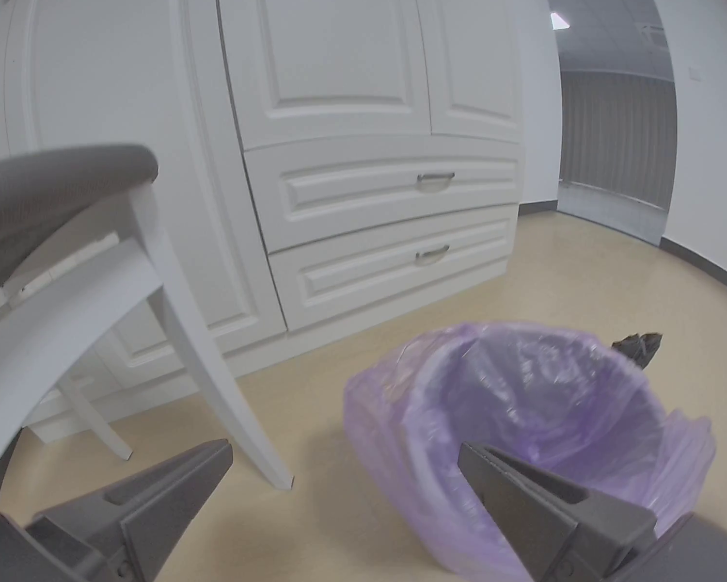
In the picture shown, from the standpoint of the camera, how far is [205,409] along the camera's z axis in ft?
1.455

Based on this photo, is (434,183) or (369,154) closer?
(369,154)

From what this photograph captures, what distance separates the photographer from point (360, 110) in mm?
427

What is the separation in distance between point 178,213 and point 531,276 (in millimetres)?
1078

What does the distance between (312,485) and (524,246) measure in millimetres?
1330

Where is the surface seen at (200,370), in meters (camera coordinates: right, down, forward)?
(-0.139, 0.065, 0.180)

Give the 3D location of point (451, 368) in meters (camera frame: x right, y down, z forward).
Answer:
(0.083, 0.070, 0.219)

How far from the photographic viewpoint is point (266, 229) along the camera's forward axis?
43.0 centimetres

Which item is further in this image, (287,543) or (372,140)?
(372,140)

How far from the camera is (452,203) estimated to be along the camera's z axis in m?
0.616

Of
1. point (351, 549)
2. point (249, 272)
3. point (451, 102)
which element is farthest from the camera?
point (451, 102)

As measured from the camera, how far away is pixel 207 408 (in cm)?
44.6

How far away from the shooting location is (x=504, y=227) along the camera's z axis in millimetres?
768

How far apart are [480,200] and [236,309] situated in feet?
2.214

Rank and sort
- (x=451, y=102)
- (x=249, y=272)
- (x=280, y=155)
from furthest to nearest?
(x=451, y=102) → (x=249, y=272) → (x=280, y=155)

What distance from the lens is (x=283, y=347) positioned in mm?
555

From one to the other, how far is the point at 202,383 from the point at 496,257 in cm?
88.4

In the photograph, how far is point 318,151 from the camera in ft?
1.378

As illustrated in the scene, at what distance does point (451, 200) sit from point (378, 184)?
0.723 ft

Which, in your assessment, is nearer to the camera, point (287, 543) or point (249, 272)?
point (287, 543)

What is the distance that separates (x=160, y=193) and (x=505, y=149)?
2.735ft

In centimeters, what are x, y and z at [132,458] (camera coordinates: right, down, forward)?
(-47.2, 33.1, 31.4)

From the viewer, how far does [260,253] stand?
44.3 cm
